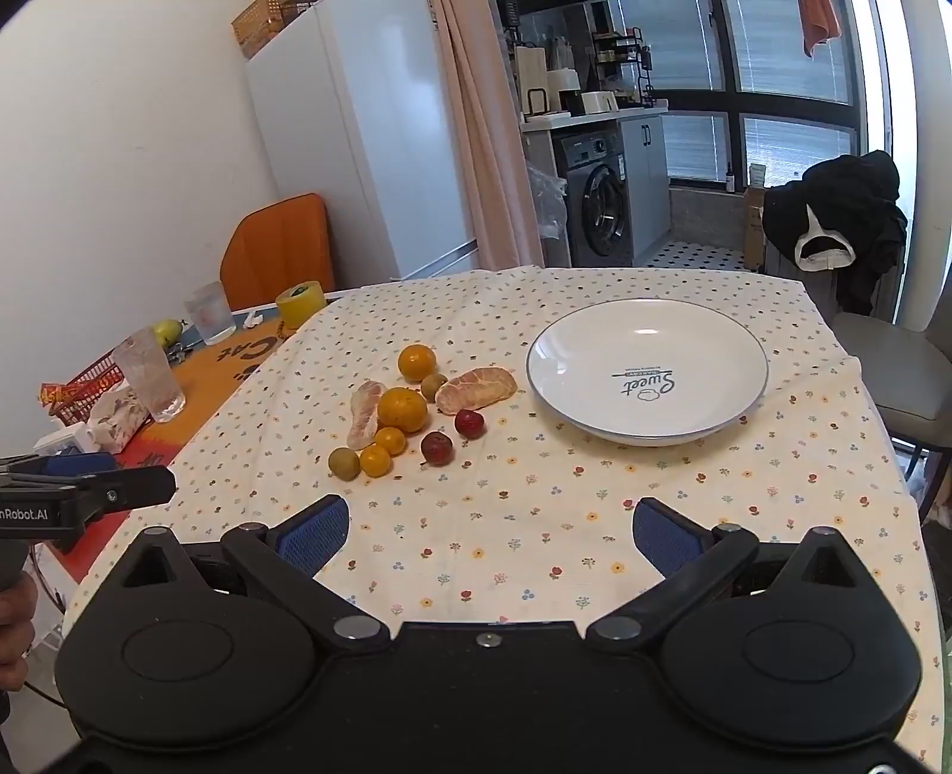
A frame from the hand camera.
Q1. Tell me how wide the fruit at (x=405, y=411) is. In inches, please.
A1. Close to 1.8 inches.

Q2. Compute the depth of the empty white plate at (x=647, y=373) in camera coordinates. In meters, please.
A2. 0.382 meters.

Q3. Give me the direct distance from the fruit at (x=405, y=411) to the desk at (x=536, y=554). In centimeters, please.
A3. About 16.8 centimeters apart.

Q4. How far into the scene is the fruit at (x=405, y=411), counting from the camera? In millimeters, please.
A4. Estimated at 369 millimeters.

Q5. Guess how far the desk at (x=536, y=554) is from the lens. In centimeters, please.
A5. 26.3 centimeters, roughly.

